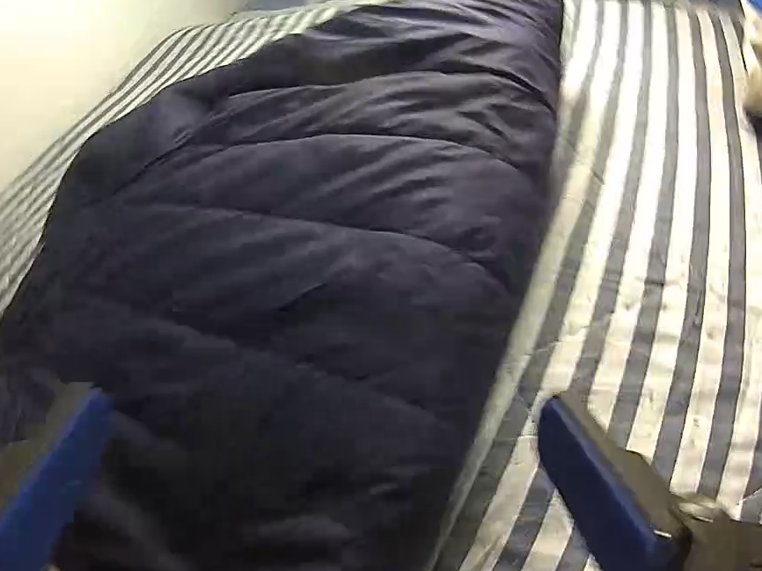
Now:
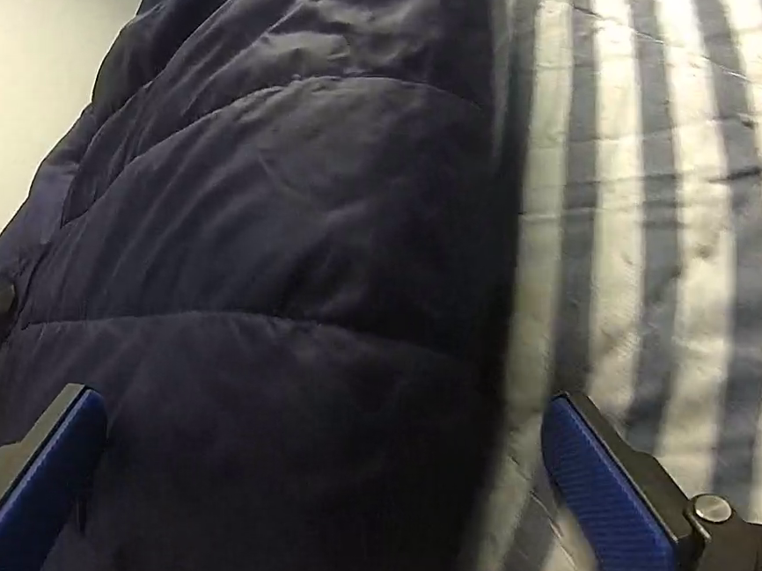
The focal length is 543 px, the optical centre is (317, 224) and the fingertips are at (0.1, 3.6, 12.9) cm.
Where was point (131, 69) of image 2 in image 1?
[298, 66]
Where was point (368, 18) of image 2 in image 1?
[512, 130]
